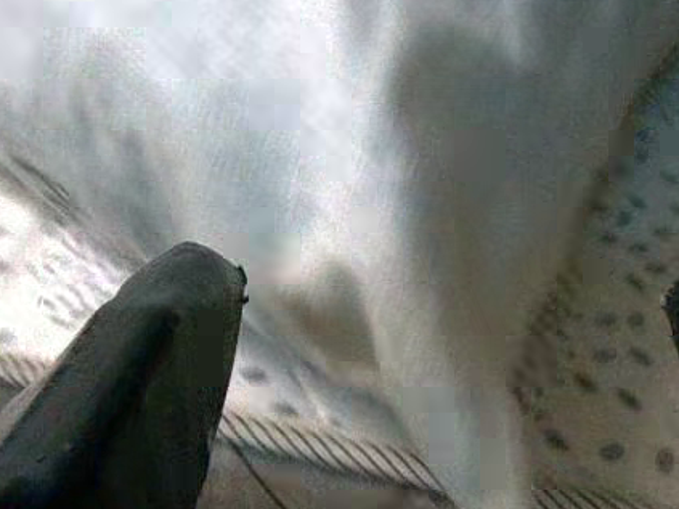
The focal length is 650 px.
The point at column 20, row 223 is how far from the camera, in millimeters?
Close to 268 mm.
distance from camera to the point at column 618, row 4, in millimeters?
Maybe 152 mm.
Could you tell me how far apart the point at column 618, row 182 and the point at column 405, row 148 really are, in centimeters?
Looks like 17.4 cm.
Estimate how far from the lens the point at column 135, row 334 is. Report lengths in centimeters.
Roughly 7.3 cm.
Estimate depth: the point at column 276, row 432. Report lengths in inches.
The depth is 8.3 in.
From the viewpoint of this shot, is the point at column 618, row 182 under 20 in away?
yes
